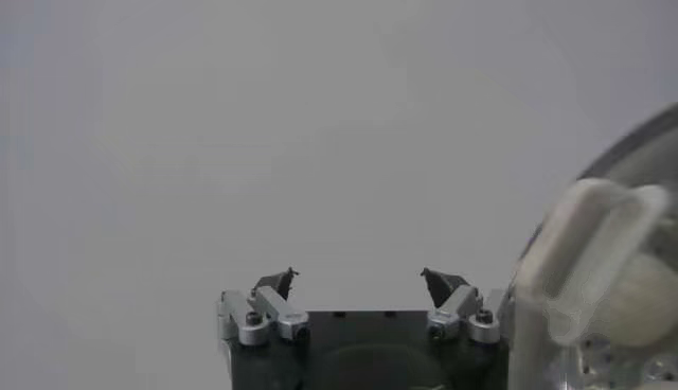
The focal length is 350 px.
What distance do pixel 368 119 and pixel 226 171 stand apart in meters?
0.206

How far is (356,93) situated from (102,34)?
35.7 centimetres

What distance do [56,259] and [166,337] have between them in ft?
0.599

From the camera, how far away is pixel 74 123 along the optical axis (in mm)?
470

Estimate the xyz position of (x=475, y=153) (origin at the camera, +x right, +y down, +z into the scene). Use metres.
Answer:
(0.187, -0.065, 0.480)

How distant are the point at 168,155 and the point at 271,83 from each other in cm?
17.0

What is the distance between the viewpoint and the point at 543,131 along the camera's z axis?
0.482 m

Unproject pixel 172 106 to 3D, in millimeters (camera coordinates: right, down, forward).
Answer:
(-227, -128, 473)

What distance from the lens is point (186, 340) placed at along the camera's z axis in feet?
1.549

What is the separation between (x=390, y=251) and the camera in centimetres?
47.6

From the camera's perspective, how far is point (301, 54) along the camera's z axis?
47.8 centimetres

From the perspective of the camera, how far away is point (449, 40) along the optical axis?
0.482 m

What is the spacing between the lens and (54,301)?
46.8cm

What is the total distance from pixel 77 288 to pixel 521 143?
25.15 inches

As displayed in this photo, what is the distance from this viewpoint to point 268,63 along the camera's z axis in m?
0.477

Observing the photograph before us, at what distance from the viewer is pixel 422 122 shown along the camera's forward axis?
479 millimetres

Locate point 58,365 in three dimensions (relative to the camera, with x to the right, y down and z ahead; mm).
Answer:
(-379, 222, 469)

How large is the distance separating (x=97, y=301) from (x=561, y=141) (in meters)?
0.674
